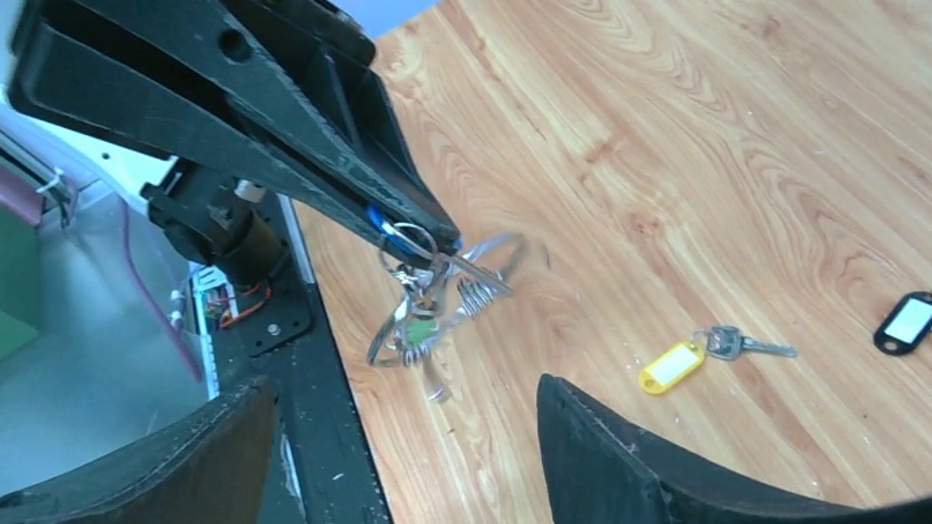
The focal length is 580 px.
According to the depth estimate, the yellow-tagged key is 39.8 cm from the camera.
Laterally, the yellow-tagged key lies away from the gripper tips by 19.4 cm to the right.
